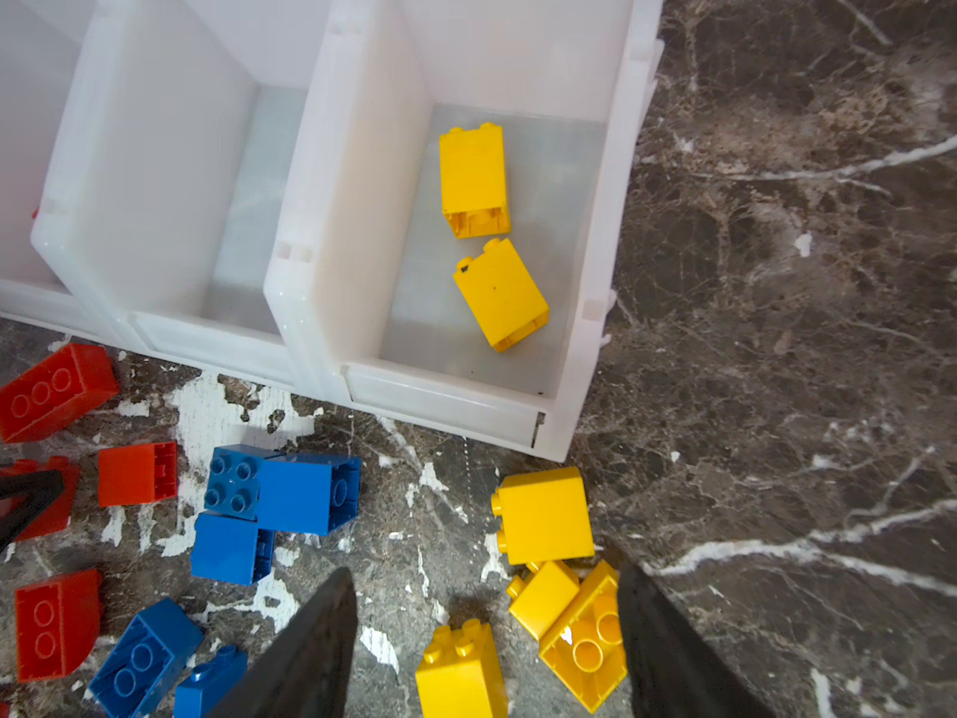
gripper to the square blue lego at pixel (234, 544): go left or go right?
left
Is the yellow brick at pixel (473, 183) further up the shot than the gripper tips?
yes
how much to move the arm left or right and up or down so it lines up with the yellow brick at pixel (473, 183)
0.003 meters left, then 0.071 meters up
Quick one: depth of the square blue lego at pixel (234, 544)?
0.221 meters
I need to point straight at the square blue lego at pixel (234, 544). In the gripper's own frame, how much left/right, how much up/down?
0.135 meters left, then 0.096 meters down
